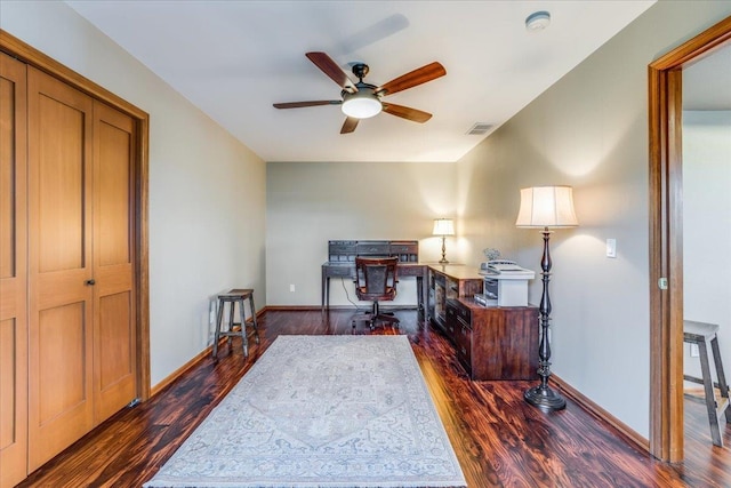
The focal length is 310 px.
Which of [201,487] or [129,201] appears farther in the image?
[129,201]

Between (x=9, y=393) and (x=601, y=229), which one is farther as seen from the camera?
(x=601, y=229)

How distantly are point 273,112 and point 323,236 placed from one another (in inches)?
95.7

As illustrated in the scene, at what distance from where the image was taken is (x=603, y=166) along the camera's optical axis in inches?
82.6

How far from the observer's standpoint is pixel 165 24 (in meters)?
1.87

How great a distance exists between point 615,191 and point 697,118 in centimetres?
114

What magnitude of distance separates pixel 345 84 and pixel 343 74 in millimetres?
119

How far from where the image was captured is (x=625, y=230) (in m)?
1.91

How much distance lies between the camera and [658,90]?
66.9 inches

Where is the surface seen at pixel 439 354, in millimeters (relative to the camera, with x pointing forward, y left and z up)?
(3209, -755, -1135)

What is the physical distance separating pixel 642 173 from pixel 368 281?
298 centimetres

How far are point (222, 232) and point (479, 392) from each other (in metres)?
3.11

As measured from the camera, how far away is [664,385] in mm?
1666

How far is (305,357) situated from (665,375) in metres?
2.68

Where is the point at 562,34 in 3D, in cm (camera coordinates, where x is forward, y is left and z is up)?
(196, -123, 131)

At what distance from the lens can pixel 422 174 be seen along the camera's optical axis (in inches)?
207

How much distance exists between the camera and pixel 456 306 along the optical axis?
3.15 metres

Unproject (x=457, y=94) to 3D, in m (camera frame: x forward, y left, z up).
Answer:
(2.75, -0.81, 1.32)

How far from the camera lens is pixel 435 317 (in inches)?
163

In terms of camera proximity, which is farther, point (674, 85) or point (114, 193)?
point (114, 193)

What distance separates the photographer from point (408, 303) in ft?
17.2
